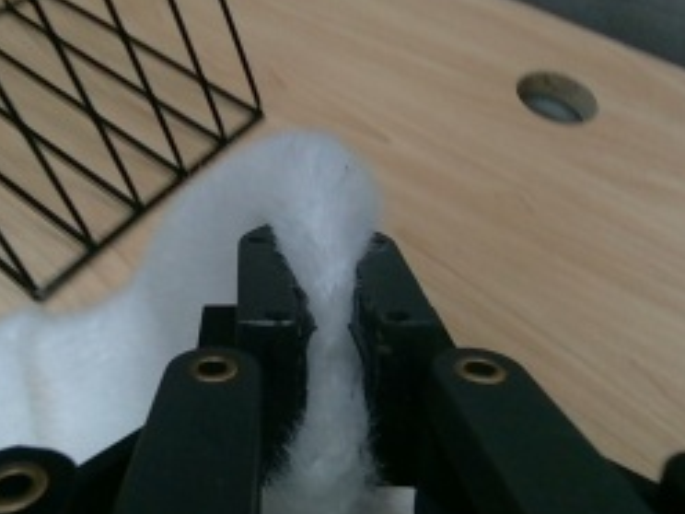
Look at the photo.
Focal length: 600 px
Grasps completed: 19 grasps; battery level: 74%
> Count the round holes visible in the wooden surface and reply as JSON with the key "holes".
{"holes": 1}
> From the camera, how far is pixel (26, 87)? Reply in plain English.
0.319 meters from the camera.
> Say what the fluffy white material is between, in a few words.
The black gripper's jaws
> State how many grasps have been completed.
19 grasps have been completed.
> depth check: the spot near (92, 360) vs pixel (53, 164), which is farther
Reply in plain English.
Looks like pixel (53, 164).
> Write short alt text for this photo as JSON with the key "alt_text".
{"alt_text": "A black gripper holding fluffy white material above a wood-grain surface, with a black wire grid nearby."}
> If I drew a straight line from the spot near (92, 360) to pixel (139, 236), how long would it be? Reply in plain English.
It comes to 0.066 meters.
